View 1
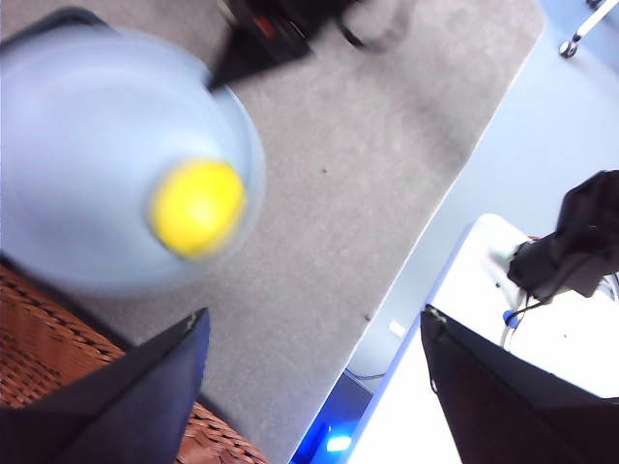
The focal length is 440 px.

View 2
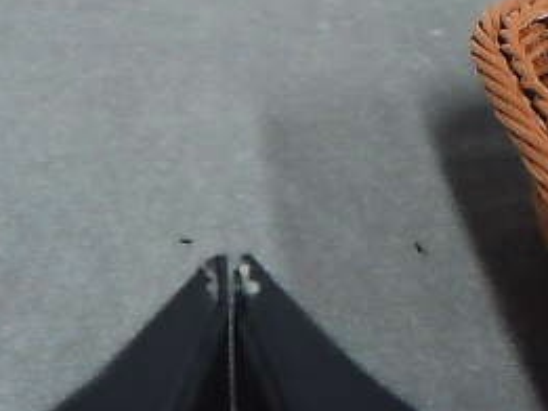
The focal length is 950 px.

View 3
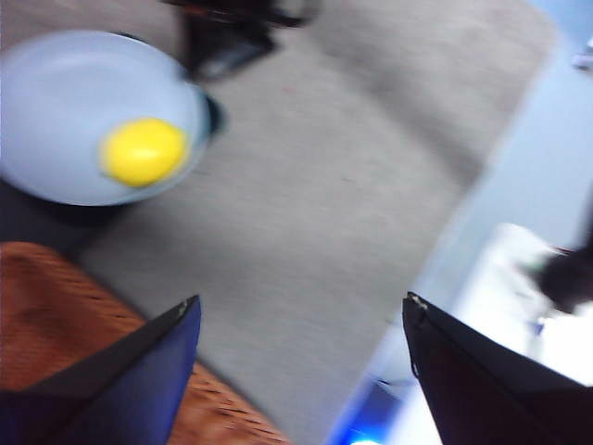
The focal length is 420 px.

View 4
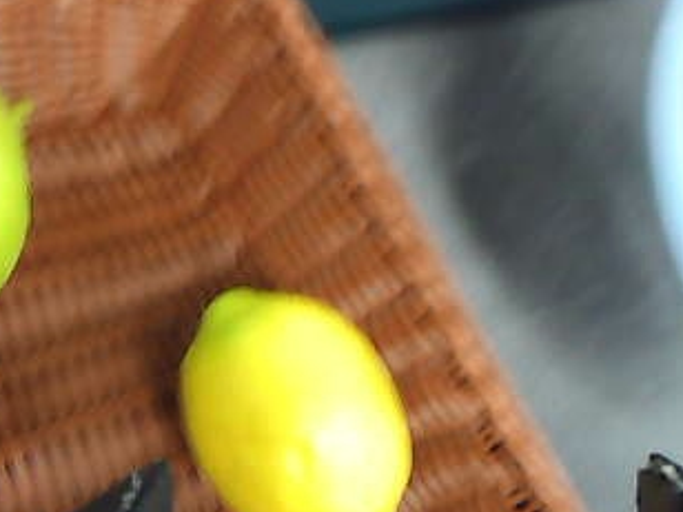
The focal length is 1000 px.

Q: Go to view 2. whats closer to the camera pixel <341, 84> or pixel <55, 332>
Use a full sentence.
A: Between pixel <341, 84> and pixel <55, 332>, the lens is nearest to pixel <55, 332>.
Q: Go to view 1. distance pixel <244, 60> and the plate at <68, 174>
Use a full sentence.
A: The straight-line distance between pixel <244, 60> and the plate at <68, 174> is 142 mm.
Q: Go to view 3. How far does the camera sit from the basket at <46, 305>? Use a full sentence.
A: Measured from the camera, the basket at <46, 305> is 351 mm away.
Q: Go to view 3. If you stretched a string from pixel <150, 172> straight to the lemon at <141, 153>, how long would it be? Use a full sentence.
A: The distance separating pixel <150, 172> and the lemon at <141, 153> is roughly 20 mm.
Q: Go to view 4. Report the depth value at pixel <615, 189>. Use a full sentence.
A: The range from the camera to pixel <615, 189> is 429 mm.
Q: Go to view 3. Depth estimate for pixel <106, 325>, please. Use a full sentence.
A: From the lens, pixel <106, 325> is about 323 mm away.
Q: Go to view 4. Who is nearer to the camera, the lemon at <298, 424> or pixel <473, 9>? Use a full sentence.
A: Between pixel <473, 9> and the lemon at <298, 424>, the nearer to the camera turns out to be the lemon at <298, 424>.
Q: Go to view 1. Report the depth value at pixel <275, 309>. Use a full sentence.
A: The photo places pixel <275, 309> at a depth of 406 mm.
